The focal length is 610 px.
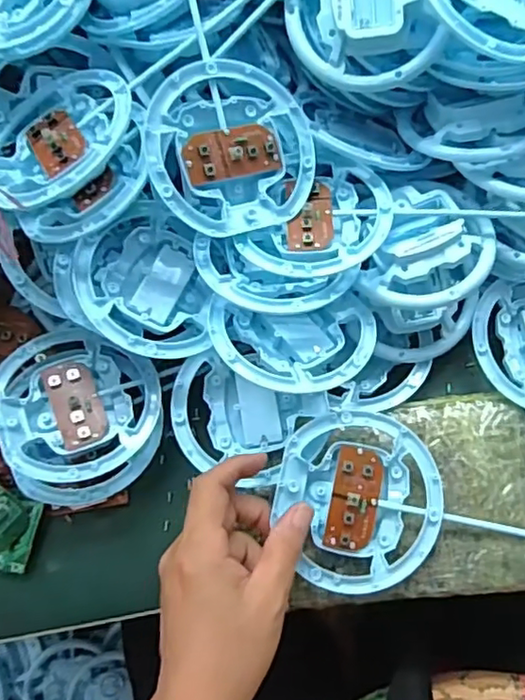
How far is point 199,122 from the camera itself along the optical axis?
0.372 meters

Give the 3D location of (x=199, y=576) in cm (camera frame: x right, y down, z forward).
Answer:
(-3.0, 11.2, 31.1)

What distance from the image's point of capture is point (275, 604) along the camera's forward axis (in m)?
0.318

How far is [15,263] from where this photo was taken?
1.328ft

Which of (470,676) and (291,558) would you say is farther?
(470,676)

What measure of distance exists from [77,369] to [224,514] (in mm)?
153

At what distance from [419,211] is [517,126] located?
0.271ft

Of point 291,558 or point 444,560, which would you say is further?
point 444,560

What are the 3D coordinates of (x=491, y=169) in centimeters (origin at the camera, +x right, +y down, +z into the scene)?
(15.1, -11.9, 38.4)

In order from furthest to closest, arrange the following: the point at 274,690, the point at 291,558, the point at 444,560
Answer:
1. the point at 274,690
2. the point at 444,560
3. the point at 291,558

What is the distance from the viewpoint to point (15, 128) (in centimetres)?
40.7

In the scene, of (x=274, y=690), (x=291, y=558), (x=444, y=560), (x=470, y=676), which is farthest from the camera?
(x=274, y=690)

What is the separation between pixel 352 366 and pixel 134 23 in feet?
0.828

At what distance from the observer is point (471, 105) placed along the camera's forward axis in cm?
38.2

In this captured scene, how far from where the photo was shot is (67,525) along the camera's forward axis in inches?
17.25

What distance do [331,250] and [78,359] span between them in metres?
0.187

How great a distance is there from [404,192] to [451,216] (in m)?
0.035

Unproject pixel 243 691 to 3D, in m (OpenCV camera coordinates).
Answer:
(-0.008, 0.170, 0.309)

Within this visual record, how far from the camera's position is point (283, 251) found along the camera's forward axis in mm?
385

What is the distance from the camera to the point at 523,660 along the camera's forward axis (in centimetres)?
51.5

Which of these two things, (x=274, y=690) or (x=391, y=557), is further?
(x=274, y=690)

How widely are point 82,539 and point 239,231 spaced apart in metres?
0.237

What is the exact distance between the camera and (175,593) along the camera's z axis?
0.320 meters
